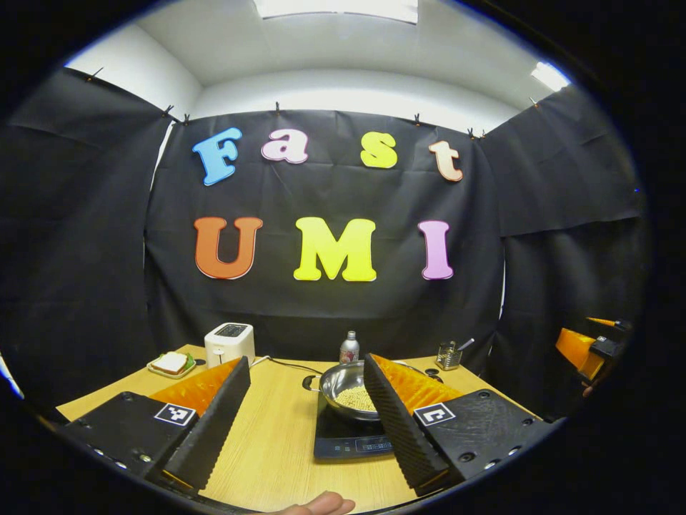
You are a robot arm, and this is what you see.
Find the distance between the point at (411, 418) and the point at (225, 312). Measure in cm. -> Straight line: 94.1 centimeters.
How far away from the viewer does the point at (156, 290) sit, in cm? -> It's roughly 76.1 centimeters from the lens.
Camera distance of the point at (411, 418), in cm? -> I'd say 6.8 centimeters.
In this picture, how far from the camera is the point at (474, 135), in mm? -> Estimated at 1164 millimeters.
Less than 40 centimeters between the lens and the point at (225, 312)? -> No
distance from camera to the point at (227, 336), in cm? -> I'd say 59.6 centimeters.
